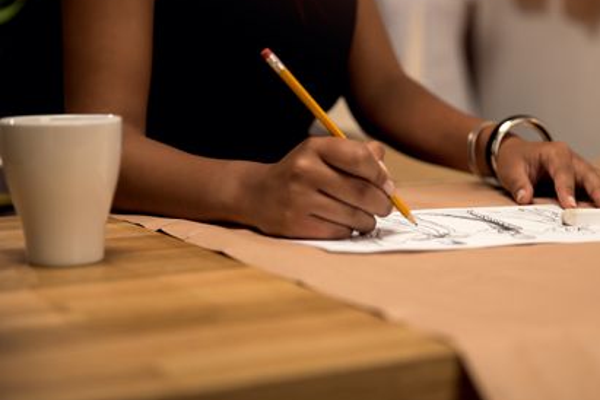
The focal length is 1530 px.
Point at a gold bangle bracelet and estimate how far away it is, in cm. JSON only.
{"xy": [504, 133], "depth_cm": 137.3}
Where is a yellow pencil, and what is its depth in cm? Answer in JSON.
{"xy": [320, 114], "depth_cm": 112.1}
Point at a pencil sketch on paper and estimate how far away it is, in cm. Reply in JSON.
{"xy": [479, 231], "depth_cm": 110.4}
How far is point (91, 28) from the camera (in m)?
1.248
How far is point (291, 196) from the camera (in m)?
1.069
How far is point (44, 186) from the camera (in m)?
0.983
